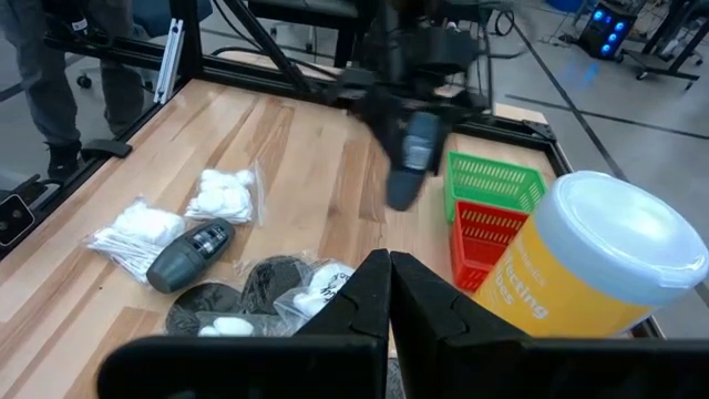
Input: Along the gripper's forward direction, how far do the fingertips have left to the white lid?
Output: 11.6 cm.
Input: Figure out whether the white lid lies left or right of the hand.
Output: Right.
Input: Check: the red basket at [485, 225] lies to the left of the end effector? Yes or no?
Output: No.
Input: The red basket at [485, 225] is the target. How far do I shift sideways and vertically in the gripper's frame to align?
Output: 16.7 cm to the right / 14.9 cm down.
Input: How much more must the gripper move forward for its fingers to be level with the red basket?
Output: 35.8 cm.
